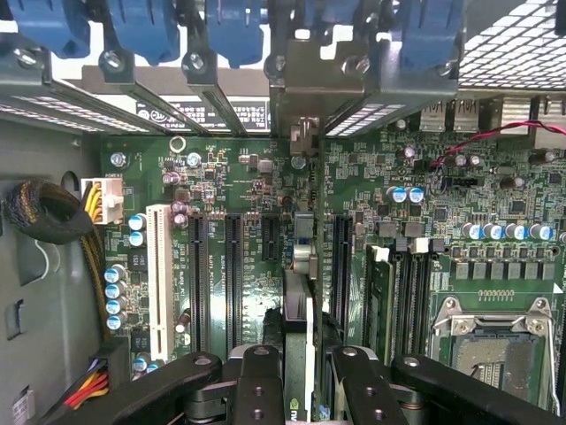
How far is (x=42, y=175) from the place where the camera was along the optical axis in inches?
6.12

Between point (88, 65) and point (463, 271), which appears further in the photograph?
point (463, 271)

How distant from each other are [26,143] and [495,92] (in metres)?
0.208

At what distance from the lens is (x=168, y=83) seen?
0.092 meters

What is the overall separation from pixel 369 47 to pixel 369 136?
0.378ft

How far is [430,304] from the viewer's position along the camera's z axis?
207 millimetres

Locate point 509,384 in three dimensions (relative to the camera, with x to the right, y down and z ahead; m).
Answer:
(0.140, 0.104, 0.212)

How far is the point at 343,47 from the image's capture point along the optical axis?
8.5 centimetres

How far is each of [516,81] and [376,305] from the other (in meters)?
0.127

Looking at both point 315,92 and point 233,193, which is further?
point 233,193

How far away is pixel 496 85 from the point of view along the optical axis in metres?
0.153

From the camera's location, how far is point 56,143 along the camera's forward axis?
164 mm

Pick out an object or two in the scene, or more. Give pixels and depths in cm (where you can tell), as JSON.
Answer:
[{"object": "memory stick", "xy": [378, 297], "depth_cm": 19.2}, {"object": "green motherboard", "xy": [239, 176], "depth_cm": 19.6}, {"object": "CPU socket", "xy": [495, 341], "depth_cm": 20.9}, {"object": "gpu", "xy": [299, 301]}]

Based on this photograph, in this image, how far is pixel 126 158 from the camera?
193mm

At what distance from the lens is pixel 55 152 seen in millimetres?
164

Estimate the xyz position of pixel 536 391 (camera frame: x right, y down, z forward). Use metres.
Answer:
(0.157, 0.108, 0.213)

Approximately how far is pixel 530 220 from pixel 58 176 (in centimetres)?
25.8

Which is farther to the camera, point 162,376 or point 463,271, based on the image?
point 463,271
